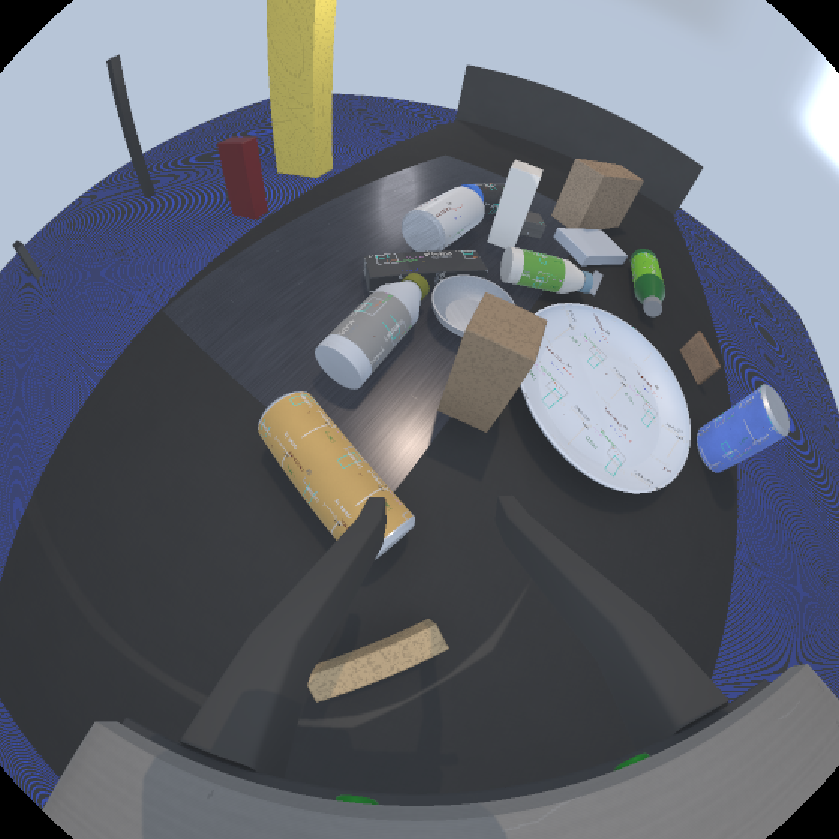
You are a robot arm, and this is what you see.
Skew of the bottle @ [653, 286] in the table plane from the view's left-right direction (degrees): 68
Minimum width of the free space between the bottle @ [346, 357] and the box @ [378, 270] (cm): 0.7
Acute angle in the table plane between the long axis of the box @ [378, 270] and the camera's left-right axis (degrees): 15
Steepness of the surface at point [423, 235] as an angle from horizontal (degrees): 90
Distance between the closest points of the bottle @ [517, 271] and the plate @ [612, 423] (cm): 3.3
